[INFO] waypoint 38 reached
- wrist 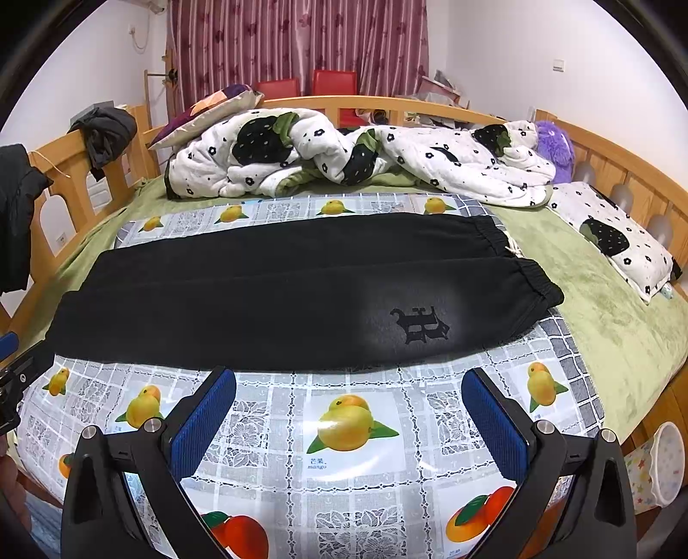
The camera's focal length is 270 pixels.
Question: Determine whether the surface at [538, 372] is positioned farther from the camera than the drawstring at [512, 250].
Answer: No

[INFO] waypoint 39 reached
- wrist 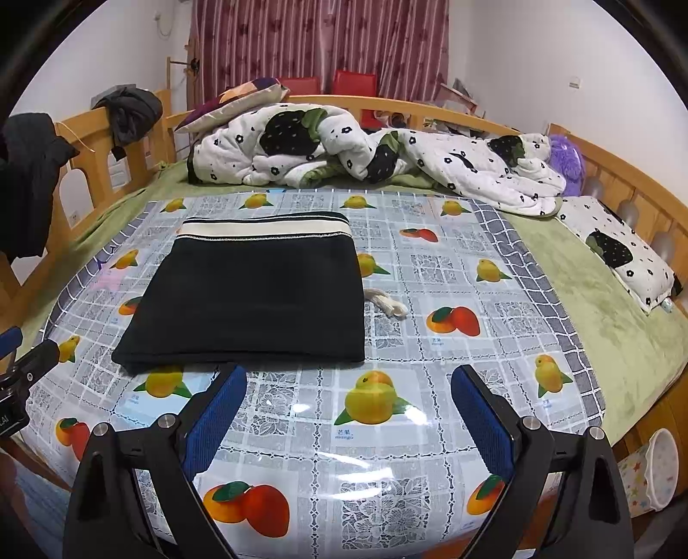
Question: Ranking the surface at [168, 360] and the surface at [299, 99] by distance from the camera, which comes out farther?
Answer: The surface at [299, 99]

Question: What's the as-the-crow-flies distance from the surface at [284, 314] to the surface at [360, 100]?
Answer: 1.00 m

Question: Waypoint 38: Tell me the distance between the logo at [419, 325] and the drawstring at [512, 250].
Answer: 0.27 m

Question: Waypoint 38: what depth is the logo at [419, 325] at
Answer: 0.32 m

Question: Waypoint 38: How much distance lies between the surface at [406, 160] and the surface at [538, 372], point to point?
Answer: 0.64 m

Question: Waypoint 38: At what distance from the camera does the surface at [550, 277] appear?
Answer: 0.43 m

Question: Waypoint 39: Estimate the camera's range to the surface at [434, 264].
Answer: 0.45 m

